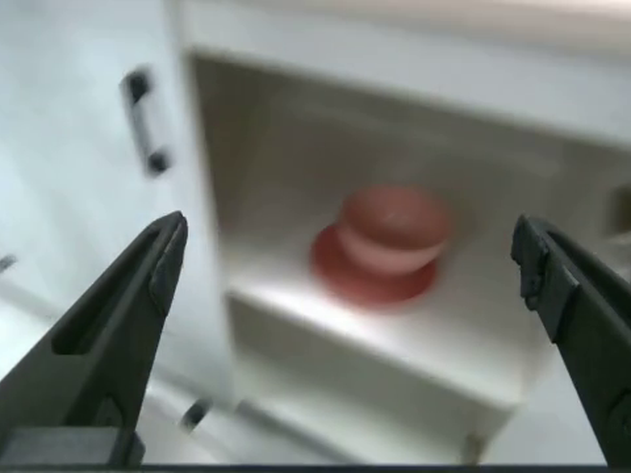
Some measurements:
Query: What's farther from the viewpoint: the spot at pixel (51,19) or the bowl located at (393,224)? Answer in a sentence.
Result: That would be the bowl located at (393,224).
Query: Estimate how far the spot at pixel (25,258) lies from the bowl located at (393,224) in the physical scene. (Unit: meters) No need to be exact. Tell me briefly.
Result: Straight line: 0.68 meters.
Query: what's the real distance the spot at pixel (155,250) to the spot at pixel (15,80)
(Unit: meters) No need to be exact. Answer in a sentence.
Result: My estimate is 0.49 meters.
